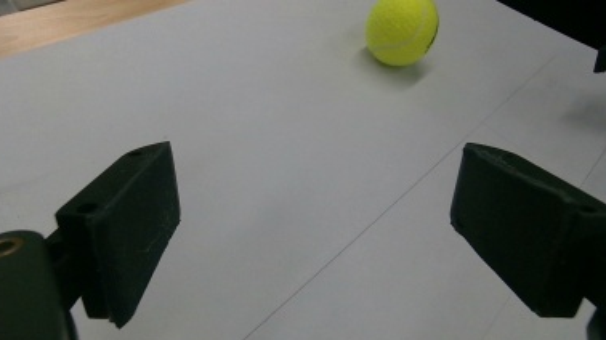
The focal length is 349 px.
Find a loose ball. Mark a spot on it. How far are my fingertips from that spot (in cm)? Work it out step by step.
Where the fingertips would meet: pixel (309, 177), depth: about 10.8 cm
Loose ball: pixel (401, 30), depth: about 30.1 cm
Forward = object depth - fingertip depth = 30.1 - 10.8 = 19.3 cm
Right of the fingertips: about 8.9 cm
Down from the fingertips: about -13.5 cm
Straight-line distance = sqrt(forward^2 + right^2 + down^2) = sqrt(19.3^2 + 8.9^2 + (-13.5)^2) = 25.2 cm
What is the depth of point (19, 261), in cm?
6.3
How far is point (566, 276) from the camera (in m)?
0.071
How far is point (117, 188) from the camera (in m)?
0.075
